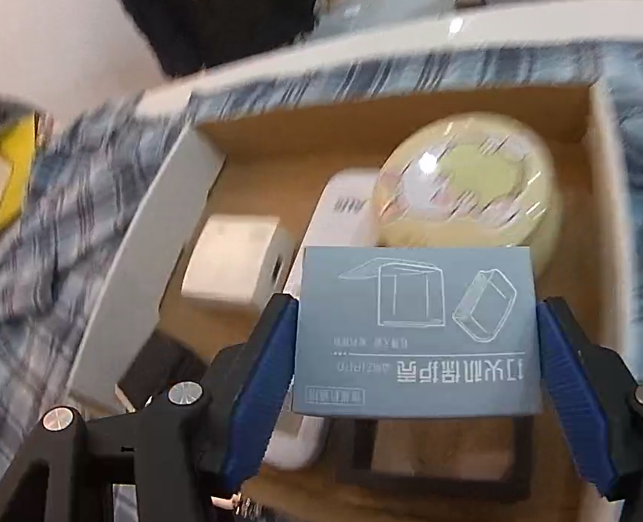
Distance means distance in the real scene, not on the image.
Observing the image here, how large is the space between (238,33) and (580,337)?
4.595 feet

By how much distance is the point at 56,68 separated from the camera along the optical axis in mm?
1485

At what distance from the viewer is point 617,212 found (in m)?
0.13

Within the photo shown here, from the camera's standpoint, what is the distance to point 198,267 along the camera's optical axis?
23.7 cm

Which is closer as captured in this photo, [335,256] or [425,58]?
[335,256]

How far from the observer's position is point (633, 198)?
16.8 centimetres

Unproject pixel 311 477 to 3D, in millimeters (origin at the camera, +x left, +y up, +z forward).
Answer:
(8, -90, 177)

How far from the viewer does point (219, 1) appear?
3.880ft

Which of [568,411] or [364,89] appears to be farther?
[364,89]

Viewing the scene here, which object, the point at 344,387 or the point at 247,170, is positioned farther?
the point at 247,170

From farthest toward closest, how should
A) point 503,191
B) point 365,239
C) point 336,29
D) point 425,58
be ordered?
point 336,29
point 425,58
point 365,239
point 503,191

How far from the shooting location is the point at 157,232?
0.866ft

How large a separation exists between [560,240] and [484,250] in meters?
0.09

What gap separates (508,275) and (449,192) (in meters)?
0.06

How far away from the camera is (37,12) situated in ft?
4.40

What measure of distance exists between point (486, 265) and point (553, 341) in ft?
0.09

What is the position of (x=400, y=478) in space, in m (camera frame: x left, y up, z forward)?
(-0.024, -0.077, 0.148)

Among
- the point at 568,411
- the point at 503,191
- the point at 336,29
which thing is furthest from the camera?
the point at 336,29

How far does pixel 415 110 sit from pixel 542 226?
0.10m

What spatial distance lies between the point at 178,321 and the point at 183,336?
11 millimetres

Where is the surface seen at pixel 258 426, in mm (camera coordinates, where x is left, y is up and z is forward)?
(14, -34, 89)

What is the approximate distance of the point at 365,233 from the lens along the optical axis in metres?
0.21

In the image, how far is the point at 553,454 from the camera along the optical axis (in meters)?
0.14
